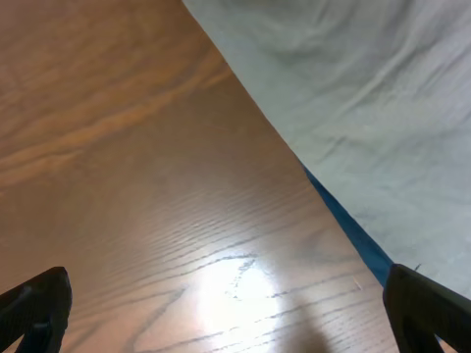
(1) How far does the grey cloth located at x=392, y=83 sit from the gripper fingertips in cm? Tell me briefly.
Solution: It measures 28.3 cm.
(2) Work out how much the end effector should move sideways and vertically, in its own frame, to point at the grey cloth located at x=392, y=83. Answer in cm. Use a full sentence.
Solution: Move the gripper 15.5 cm to the right and 2.6 cm up.
